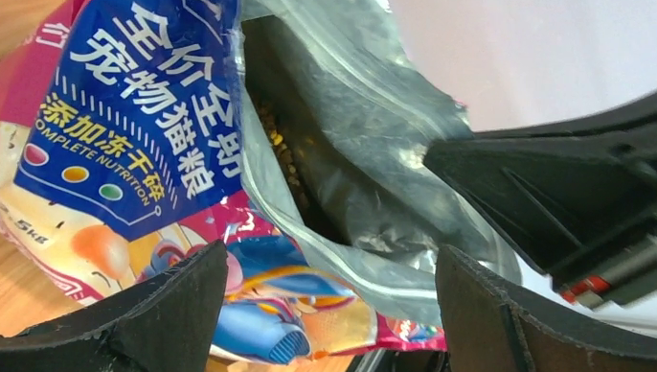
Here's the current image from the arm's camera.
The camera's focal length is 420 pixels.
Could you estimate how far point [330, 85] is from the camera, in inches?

6.6 in or so.

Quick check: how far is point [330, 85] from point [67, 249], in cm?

Best guess: 18.4 cm.

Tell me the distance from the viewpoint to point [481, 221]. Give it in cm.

21.9 cm from the camera.

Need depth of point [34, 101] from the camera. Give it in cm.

It's 20.8 cm away.

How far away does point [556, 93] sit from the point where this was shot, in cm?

Maybe 55.7 cm.

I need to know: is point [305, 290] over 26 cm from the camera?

no

